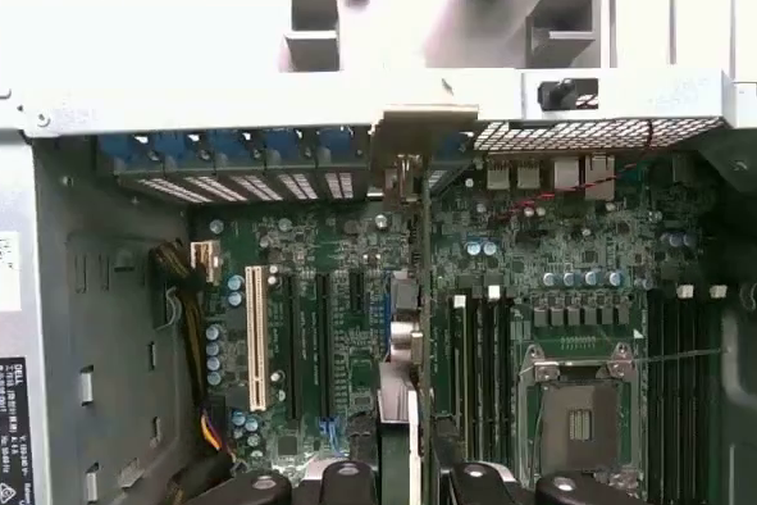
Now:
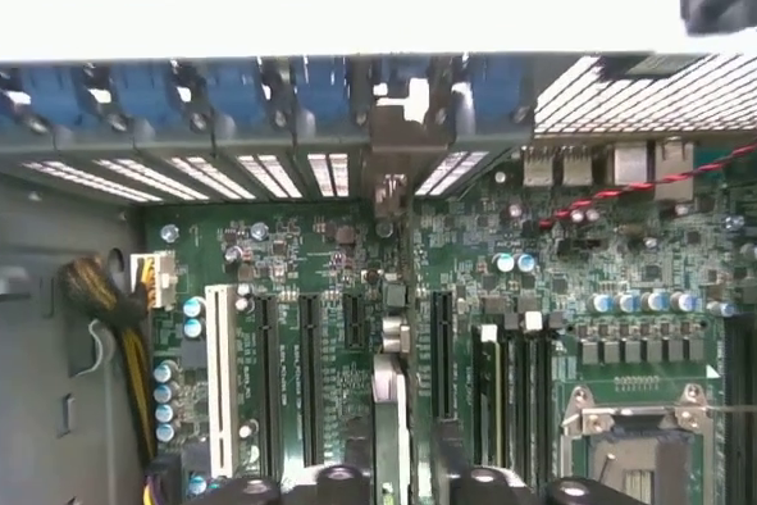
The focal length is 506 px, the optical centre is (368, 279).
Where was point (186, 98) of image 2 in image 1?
[247, 138]
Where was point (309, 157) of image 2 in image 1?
[326, 173]
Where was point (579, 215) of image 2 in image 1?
[530, 212]
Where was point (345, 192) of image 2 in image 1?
[350, 195]
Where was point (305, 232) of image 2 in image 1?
[320, 225]
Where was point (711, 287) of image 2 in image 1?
[637, 267]
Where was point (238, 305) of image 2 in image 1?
[270, 281]
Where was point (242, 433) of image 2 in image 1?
[273, 378]
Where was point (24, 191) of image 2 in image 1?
[129, 197]
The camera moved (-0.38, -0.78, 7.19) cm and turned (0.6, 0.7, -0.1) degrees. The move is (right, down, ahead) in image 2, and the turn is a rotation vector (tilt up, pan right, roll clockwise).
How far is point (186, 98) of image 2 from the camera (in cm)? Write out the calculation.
Match in image 1: (247, 138)
Lens distortion: small
Without the rotation = (247, 138) rotated by (-0.6, -0.7, 0.1) degrees = (241, 143)
Shift in x = 241 - 186 = 55 px
Pixels from centre = 241 - 368 = -127 px
Depth = (focal length · move right - pixels from centre · move ahead) / shift = (506 · (-0.38) - (-127) · 7.19) / 55 = (-192.28 - (-913.13)) / 55 = 720.85 / 55 = 13.1 cm
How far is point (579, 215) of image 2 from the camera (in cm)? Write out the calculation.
Match in image 1: (530, 212)
Lens distortion: small
Without the rotation = (530, 212) rotated by (-0.6, -0.7, 0.1) degrees = (523, 218)
Shift in x = 523 - 579 = -56 px
Pixels from centre = 523 - 368 = 155 px
Depth = (focal length · move right - pixels from centre · move ahead) / shift = (506 · (-0.38) - 155 · 7.19) / (-56) = (-192.28 - 1114.45) / (-56) = -1306.73 / (-56) = 23.3 cm
